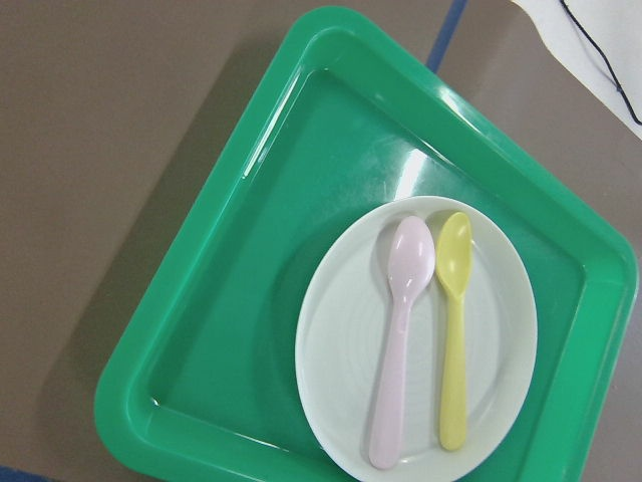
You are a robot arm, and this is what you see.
Could you figure out which of the plate at (x=336, y=360) and the point at (x=519, y=417) is farther away?
Answer: point at (x=519, y=417)
Looking at this photo, would you say the tray at (x=241, y=292) is nearer to the camera than the point at (x=469, y=173)? Write 1 for yes and 0 for no.
Answer: 1
Between the point at (x=114, y=156) and the point at (x=510, y=148), how much farther out is the latter? Give it in metres. Leave out the unit.
Answer: 0.055
